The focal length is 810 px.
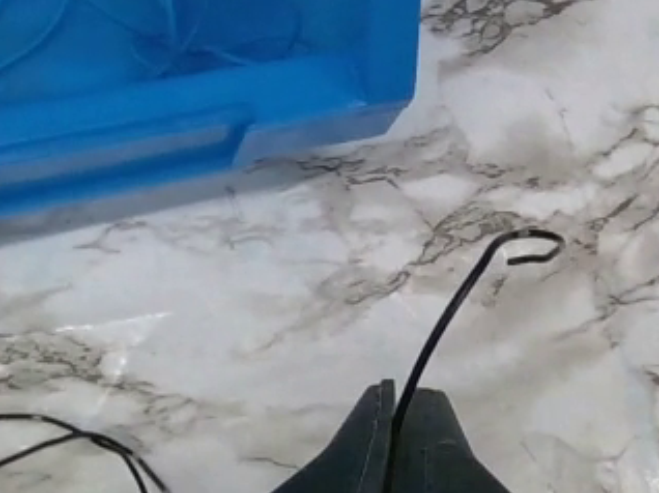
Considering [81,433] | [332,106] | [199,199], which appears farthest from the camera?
[199,199]

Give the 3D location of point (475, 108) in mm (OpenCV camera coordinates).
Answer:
(47, -44, 260)

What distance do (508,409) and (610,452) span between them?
0.038 meters

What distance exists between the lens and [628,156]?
0.266 metres

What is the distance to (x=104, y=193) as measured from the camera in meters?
0.215

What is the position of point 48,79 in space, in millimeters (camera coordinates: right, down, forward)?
(-76, -45, 238)

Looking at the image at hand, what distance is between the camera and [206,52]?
0.803 feet

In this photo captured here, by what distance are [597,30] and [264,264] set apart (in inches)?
5.47

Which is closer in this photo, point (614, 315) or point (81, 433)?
point (81, 433)

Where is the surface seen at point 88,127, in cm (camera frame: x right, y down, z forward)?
(-5.1, -2.5, 18.5)

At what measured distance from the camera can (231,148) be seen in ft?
0.679

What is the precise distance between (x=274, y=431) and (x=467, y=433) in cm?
5.8

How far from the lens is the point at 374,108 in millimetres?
199

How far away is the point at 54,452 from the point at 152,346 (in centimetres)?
3.7

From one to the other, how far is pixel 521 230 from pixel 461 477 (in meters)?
0.170

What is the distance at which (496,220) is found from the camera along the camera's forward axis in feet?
0.837

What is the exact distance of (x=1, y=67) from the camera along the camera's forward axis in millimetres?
236

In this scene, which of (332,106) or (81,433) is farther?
(81,433)

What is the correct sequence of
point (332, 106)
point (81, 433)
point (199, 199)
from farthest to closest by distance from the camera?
1. point (199, 199)
2. point (81, 433)
3. point (332, 106)

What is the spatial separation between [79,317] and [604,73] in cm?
18.3

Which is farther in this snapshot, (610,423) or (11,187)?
(610,423)

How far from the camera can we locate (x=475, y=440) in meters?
0.242

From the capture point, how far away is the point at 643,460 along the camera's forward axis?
249 mm
